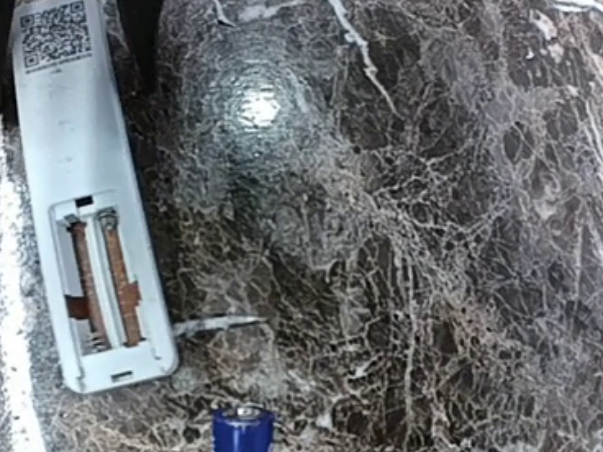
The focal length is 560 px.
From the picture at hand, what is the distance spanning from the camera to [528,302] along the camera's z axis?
20.6 centimetres

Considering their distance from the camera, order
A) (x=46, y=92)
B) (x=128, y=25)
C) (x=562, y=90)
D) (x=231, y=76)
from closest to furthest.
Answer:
1. (x=128, y=25)
2. (x=46, y=92)
3. (x=231, y=76)
4. (x=562, y=90)

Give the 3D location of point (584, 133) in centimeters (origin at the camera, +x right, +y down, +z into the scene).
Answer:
(12.7, -4.4, 23.0)

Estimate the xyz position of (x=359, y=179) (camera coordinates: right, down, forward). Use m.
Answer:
(0.022, -0.017, 0.208)

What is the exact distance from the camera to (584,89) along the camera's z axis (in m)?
0.237

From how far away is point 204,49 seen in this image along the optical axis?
0.699 feet

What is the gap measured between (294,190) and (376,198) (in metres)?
0.031

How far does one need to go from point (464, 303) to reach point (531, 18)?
0.143 metres

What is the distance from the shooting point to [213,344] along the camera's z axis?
185mm

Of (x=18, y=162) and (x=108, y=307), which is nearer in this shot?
(x=108, y=307)

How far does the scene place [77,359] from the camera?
0.160 m

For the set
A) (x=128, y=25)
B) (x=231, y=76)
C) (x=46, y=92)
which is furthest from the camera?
(x=231, y=76)

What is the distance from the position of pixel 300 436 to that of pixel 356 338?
3.9 centimetres

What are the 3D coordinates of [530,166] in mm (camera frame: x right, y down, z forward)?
(95, -26, 221)

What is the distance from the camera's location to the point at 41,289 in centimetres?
18.1

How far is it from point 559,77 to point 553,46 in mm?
17

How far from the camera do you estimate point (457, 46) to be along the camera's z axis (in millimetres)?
231

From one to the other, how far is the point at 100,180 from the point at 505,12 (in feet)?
0.637

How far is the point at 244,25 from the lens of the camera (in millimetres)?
218

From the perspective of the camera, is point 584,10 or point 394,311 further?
point 584,10

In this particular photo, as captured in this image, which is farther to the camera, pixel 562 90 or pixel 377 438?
pixel 562 90

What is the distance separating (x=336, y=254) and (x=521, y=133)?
9.8cm

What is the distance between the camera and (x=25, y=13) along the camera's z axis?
185mm
